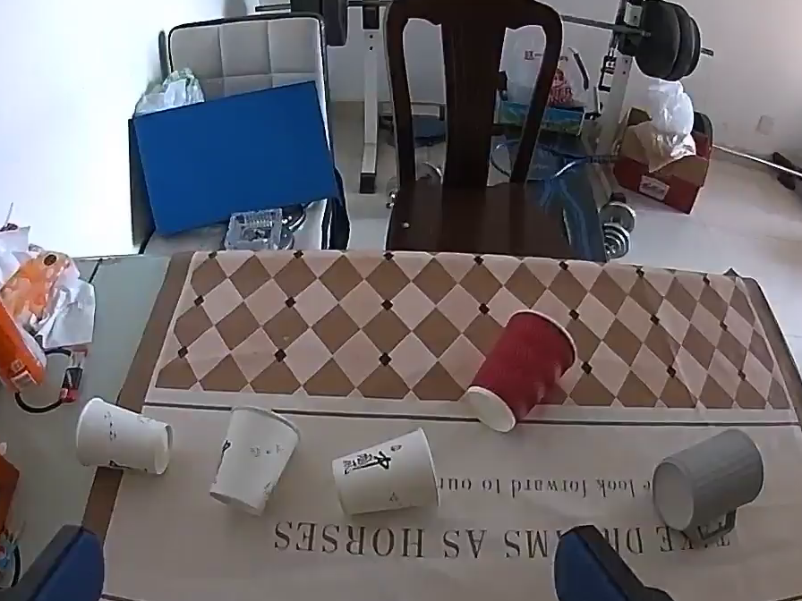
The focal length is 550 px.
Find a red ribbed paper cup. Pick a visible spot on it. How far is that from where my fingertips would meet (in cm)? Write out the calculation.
Where the fingertips would meet: pixel (325, 510), depth ≈ 13.1 cm
Red ribbed paper cup: pixel (533, 353), depth ≈ 53.9 cm
Ahead = object depth - fingertip depth = 53.9 - 13.1 = 40.8 cm
Right of the fingertips ≈ 21.4 cm
Down from the fingertips ≈ -4.9 cm
Straight-line distance = sqrt(ahead^2 + right^2 + down^2) = sqrt(40.8^2 + 21.4^2 + (-4.9)^2) = 46.3 cm
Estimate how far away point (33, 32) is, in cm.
69.5
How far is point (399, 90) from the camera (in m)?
1.200
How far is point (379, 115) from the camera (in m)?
2.281
